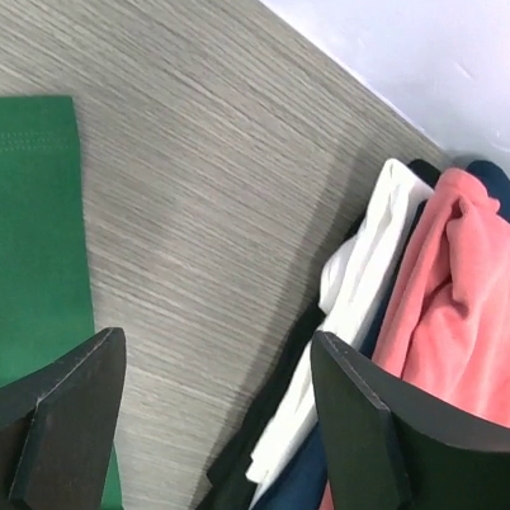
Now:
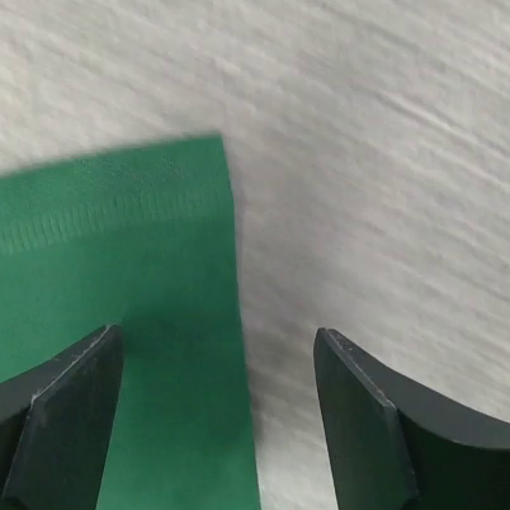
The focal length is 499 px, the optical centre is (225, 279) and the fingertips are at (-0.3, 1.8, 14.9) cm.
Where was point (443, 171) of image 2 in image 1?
[206, 122]
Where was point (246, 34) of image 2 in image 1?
[76, 18]
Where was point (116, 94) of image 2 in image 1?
out of view
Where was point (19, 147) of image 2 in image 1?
out of view
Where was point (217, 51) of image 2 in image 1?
[56, 26]
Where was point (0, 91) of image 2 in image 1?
out of view
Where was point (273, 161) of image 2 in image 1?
[96, 105]
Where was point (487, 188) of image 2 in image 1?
[233, 135]
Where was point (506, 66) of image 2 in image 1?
[244, 60]
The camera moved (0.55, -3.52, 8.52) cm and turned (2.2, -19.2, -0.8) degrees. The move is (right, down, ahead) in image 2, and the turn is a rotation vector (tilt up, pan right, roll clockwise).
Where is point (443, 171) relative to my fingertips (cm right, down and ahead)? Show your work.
Match in image 1: (206, 122)
Lens distortion: small
With the camera's turn undone = (206, 122) rotated by (-2.2, 19.2, 0.8) degrees = (379, 137)
Disparity in x = 379 - 443 = -64 px
Pixels from centre = 379 - 225 = 154 px
Depth = (focal length * move right - pixels from centre * move ahead) / disparity = (499 * 0.55 - 154 * 8.52) / (-64) = (274.45 - 1312.08) / (-64) = -1037.63 / (-64) = 16.2 cm
Right of the camera = (x - centre x) * depth / focal length = (443 - 225) * 16.2 / 499 = 7.1 cm
Down from the camera = (y - centre y) * depth / focal length = (171 - 279) * 16.2 / 499 = -3.5 cm
From the fingertips = (right, down, depth) - fingertips = (7.1, -3.5, 16.2) - (-0.3, 1.8, 14.9) = (7.4, -5.3, 1.3) cm
Between the fingers? no
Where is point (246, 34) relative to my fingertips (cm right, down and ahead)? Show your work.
Match in image 1: (76, 18)
Lens distortion: small, but the shift is too small to rely on once the turn is undone
Estimated depth ~ 15.3 cm
Right of the camera = (x - centre x) * depth / focal length = (246 - 225) * 15.3 / 499 = 0.6 cm
Down from the camera = (y - centre y) * depth / focal length = (34 - 279) * 15.3 / 499 = -7.5 cm
From the fingertips = (right, down, depth) - fingertips = (0.6, -7.5, 15.3) - (-0.3, 1.8, 14.9) = (0.9, -9.3, 0.4) cm
Between the fingers? no
